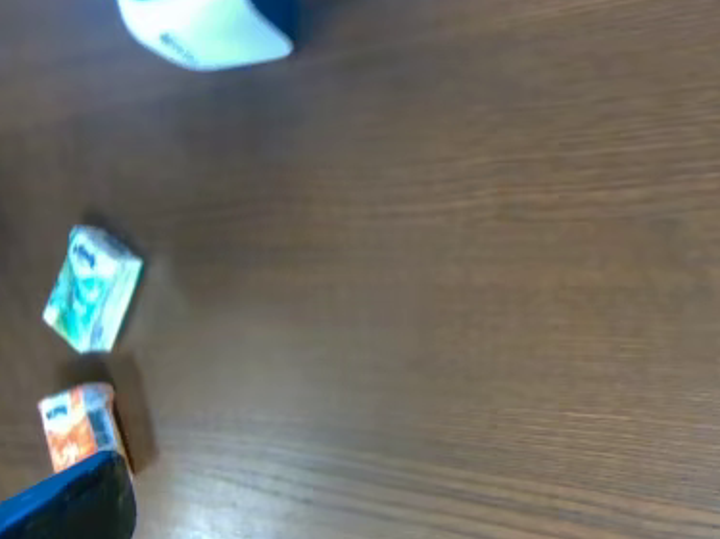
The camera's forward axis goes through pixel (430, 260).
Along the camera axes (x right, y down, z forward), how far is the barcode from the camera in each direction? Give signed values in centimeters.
-23.2, 11.7, 43.6
